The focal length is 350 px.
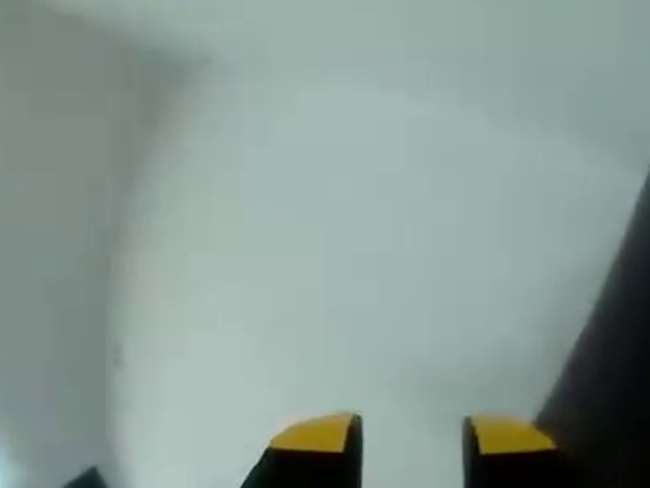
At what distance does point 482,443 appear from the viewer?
0.080 m

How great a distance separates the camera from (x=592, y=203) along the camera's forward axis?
46.0 cm

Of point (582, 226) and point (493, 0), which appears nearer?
point (493, 0)

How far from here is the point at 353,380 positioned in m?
0.696

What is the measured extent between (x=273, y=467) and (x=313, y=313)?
2.270ft

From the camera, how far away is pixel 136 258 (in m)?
1.287

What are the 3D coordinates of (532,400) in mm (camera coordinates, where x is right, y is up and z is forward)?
(345, -275, 491)

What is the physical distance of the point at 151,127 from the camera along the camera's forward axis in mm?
1313

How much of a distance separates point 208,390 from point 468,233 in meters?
0.860

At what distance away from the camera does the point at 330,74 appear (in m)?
0.707

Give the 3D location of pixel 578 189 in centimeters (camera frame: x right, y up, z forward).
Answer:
(41.6, 9.6, 47.4)

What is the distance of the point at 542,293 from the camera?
0.503m

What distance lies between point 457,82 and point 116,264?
152.0cm

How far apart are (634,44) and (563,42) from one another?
0.257ft

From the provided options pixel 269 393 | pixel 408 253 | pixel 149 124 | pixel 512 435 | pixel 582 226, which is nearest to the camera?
pixel 512 435

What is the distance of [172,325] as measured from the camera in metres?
1.095

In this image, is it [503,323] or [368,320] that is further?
[368,320]

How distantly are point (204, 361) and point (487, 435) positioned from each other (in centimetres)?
103.4

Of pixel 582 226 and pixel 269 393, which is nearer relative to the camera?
pixel 582 226

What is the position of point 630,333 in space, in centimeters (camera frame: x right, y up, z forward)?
(23.9, -7.3, 19.7)

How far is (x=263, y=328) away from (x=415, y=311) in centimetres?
39.8

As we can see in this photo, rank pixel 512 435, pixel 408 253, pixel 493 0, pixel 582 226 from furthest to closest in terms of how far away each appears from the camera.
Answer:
1. pixel 408 253
2. pixel 582 226
3. pixel 493 0
4. pixel 512 435

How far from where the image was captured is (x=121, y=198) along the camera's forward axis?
137.7 cm
